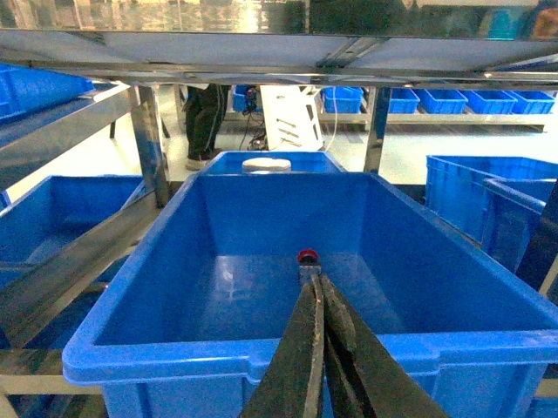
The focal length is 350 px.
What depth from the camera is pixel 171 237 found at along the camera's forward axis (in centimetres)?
43.7

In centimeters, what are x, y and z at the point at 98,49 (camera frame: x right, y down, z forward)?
(-18.7, -16.9, 35.3)

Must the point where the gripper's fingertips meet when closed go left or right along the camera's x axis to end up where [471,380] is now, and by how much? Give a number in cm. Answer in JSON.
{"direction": "right", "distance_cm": 12.0}

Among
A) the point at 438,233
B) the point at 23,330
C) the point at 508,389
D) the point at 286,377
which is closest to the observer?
the point at 286,377

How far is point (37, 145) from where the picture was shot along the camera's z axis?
23.38 inches

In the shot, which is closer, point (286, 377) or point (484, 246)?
point (286, 377)

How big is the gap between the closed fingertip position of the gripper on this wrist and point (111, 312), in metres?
0.216

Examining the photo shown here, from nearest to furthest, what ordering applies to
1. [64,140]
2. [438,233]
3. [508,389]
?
[508,389], [438,233], [64,140]

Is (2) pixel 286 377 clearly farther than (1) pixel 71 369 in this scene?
No

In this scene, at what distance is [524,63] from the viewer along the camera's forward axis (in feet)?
1.325

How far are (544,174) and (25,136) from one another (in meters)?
1.249

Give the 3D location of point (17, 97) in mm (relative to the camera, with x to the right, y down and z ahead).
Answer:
(-511, -228, 671)

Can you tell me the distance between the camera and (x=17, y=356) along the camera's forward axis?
44.2cm

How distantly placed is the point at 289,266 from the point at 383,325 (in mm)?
217

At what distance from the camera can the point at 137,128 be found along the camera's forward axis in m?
1.001

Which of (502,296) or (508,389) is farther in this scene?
(502,296)

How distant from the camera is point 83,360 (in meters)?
0.210

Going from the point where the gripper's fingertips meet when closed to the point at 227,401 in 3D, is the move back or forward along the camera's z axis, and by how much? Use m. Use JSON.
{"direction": "forward", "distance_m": 0.133}

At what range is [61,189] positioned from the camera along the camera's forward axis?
1.193 metres

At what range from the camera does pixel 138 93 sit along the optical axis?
0.946 metres

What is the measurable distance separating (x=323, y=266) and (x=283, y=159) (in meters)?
0.469

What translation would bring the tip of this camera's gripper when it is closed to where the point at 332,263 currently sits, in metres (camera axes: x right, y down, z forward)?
(0.080, 0.066, 0.585)

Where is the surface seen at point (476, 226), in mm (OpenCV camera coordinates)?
(453, 23, 842)

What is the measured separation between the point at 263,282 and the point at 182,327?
0.179 m

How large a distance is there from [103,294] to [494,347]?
28.3 cm

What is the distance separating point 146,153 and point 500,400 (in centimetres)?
102.8

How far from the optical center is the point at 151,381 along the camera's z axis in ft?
0.712
